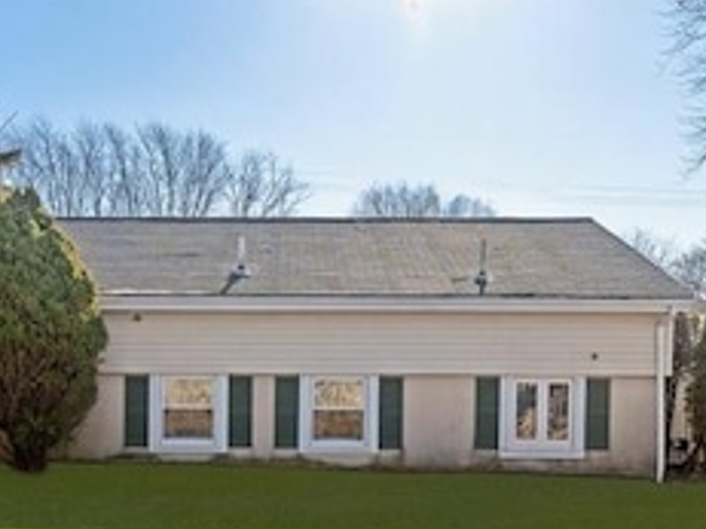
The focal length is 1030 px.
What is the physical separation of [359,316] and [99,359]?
12.0ft

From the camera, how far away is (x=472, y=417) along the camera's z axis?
1478 cm

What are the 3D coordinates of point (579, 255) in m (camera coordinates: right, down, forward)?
(3.57, -0.16, 16.44)

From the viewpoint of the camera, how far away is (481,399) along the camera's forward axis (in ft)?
48.6

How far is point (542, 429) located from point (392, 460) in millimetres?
2177

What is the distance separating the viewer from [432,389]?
14784mm

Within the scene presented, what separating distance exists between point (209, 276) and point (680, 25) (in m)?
9.64

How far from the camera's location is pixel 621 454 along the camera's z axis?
14.8 m

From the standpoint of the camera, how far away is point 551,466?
48.2 feet

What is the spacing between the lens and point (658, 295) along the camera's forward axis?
14.5 m

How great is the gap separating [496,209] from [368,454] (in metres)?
34.5

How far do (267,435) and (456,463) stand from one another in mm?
2706

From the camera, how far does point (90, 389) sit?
45.2 feet

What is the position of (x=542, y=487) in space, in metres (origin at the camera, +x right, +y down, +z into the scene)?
(2.36, 2.77, 13.13)

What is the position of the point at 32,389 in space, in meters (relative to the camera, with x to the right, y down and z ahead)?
(-4.12, 1.59, 13.27)

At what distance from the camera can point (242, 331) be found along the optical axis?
14796 millimetres

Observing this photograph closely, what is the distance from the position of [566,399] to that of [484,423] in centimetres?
123

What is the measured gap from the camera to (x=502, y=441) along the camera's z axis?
1477 cm
